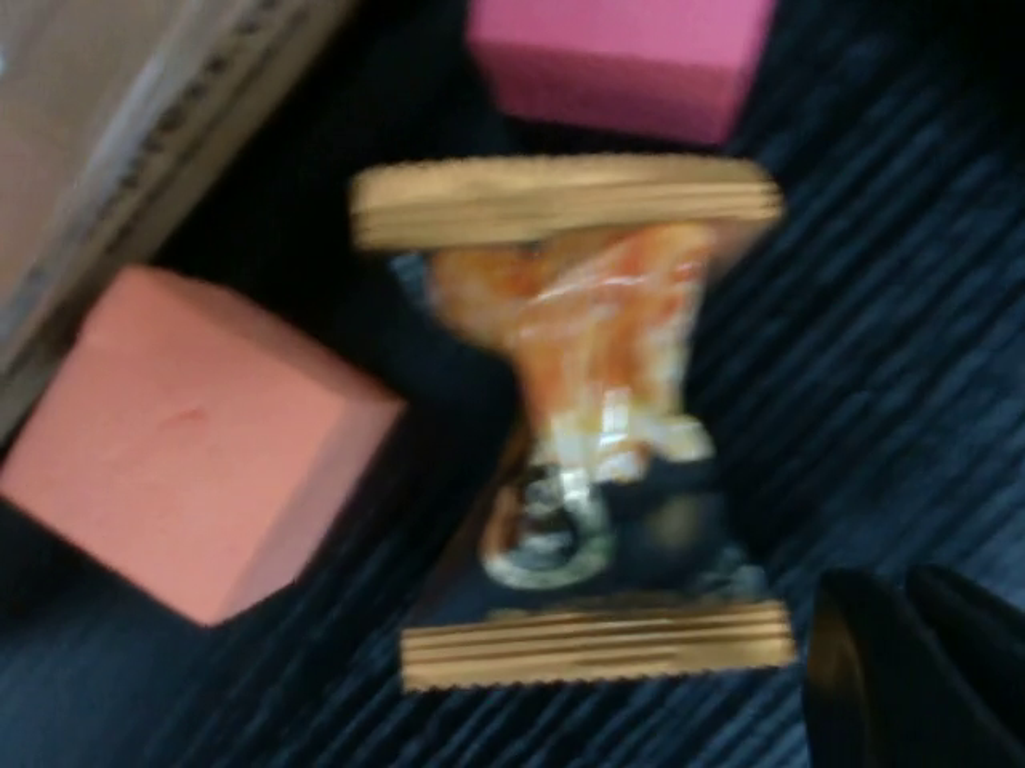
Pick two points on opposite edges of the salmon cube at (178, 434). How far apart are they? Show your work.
True size ≈ 4.8 cm
Edges: (64, 361), (331, 532)
Apparent size = √((331 - 64)² + (532 - 361)²) = 317 px
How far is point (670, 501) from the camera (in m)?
0.127
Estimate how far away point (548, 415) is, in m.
0.125
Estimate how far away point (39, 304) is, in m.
0.138
